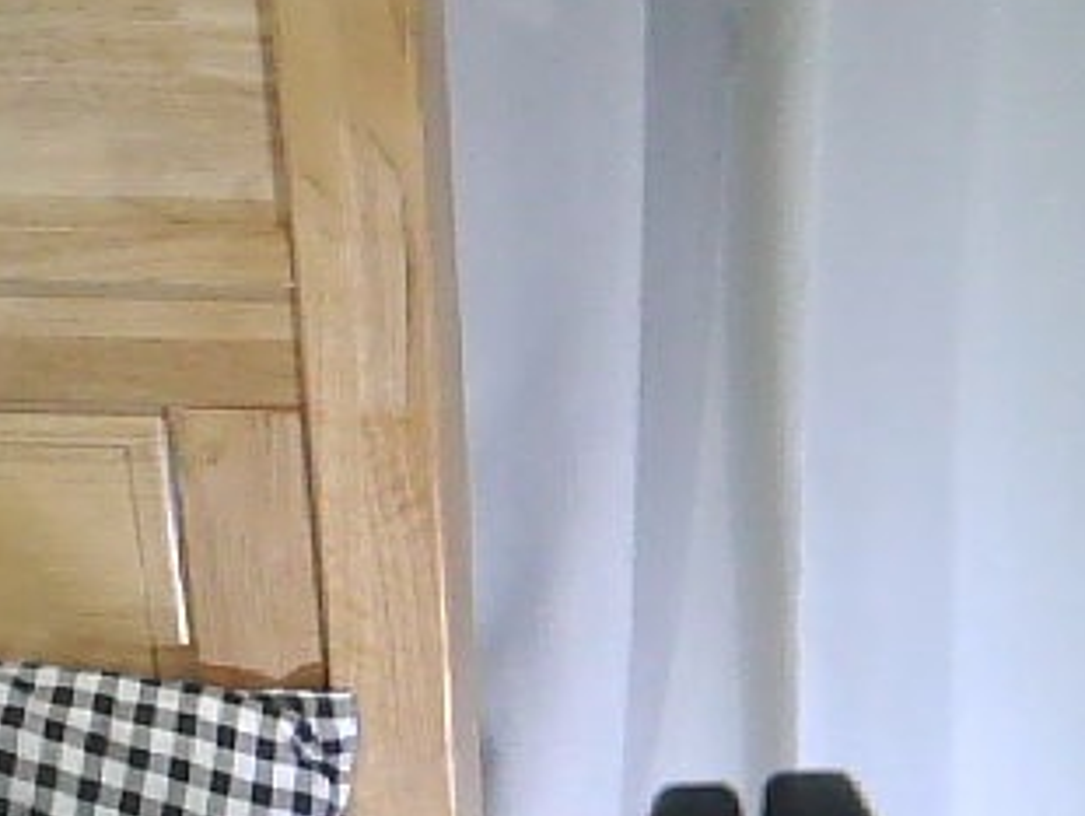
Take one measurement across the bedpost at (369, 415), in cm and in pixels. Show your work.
Physical size ≈ 7.2 cm
Edges: (308, 420), (461, 408)
Size in pixels = √((461 - 308)² + (420 - 408)²) = 153 px
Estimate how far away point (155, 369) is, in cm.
80.3
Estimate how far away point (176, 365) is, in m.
0.80
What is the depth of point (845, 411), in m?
0.87
